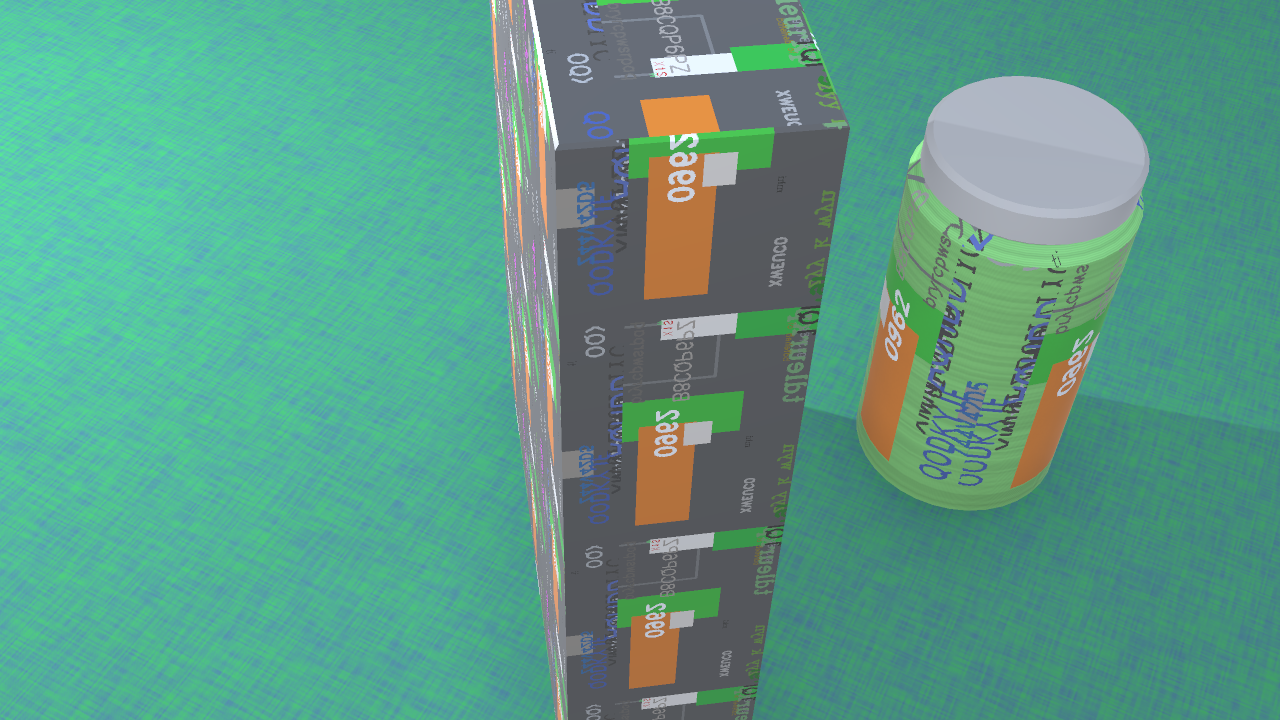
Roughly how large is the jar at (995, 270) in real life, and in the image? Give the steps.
Real size ≈ 16.1 cm
Edges: (912, 495), (1065, 83)
Size in the image = sqrt((1065 - 912)^2 + (495 - 83)^2) = 439 px
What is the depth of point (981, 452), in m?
0.527
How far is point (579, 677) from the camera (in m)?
0.397
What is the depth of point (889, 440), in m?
0.547
